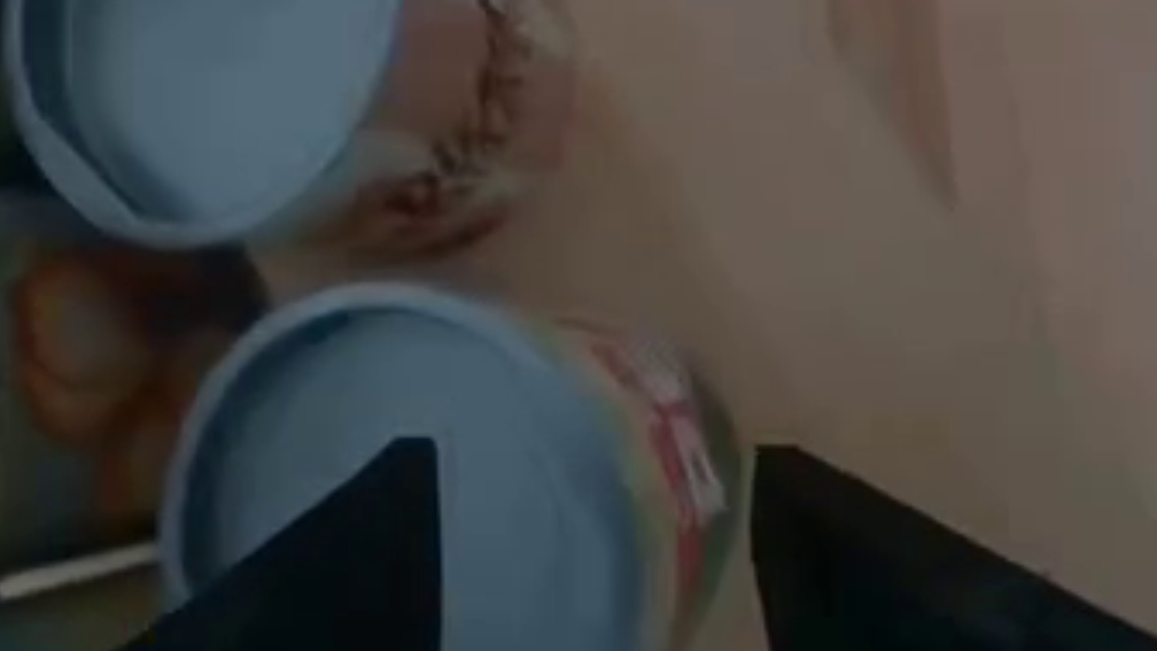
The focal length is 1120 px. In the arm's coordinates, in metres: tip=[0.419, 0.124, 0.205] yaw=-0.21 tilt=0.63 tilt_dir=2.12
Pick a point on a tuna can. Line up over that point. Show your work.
Tuna can: at (593, 459)
Spot straight below the gripper: (668, 495)
Gap right in the image ≈ -0.008 m
Gap up in the image ≈ 0.003 m
Image right, in the arm's axes = (cos(yaw), sin(yaw)) = (cos(-0.21), sin(-0.21)) = (0.978, -0.208)
Image up, in the arm's axes = (-sin(yaw), cos(yaw)) = (0.208, 0.978)
Move = gap right · image right + gap up · image up = -0.008 · (0.978, -0.208) + 0.003 · (0.208, 0.978) = (-0.007, 0.005) m
Goal = tip + move = (0.419, 0.124) + (-0.007, 0.005) = (0.412, 0.129) m
Distance to move = √((-0.007)² + 0.005²) = 0.009 m
Lined up before moving (within 0.02 m)? 0.009 < 0.02, so yes
